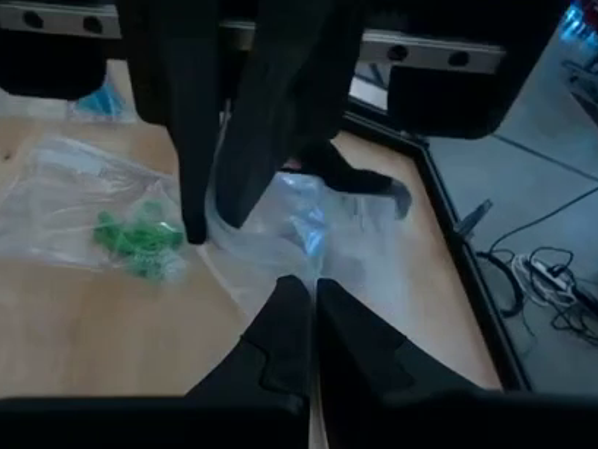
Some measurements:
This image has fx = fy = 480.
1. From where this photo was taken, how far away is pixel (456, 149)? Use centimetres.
276.6 cm
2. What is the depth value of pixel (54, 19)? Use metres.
0.148 m
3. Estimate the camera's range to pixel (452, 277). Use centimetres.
55.9 cm
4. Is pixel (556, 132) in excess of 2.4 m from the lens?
Yes
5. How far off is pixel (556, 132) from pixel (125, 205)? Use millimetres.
4100 mm
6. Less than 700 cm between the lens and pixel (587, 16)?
Yes
